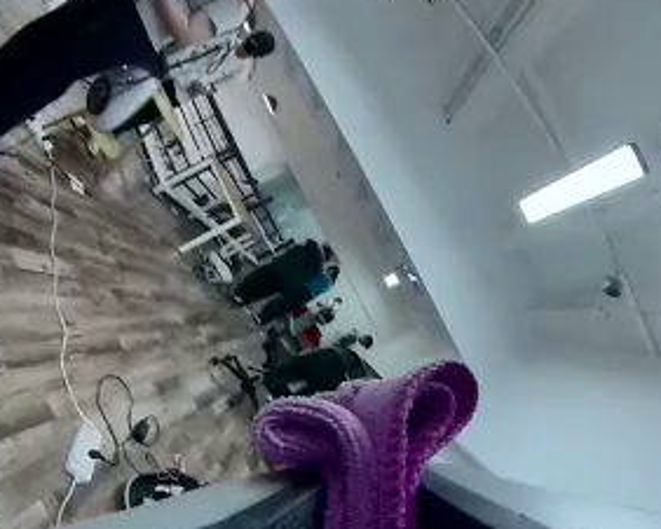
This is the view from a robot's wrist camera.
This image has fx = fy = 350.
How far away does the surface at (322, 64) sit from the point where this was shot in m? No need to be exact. 4.0
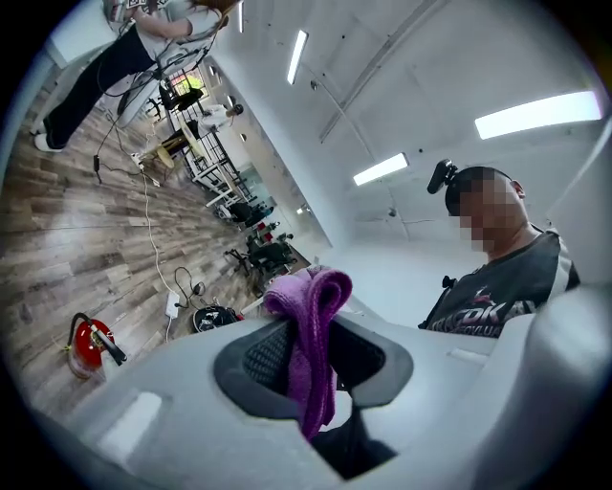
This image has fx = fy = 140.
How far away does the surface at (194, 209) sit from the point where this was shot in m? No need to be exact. 2.1
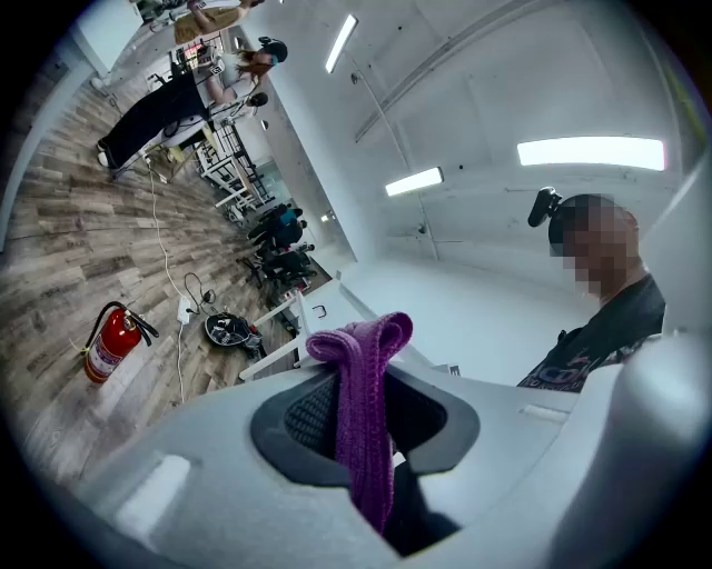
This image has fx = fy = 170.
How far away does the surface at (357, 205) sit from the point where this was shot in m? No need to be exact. 3.7
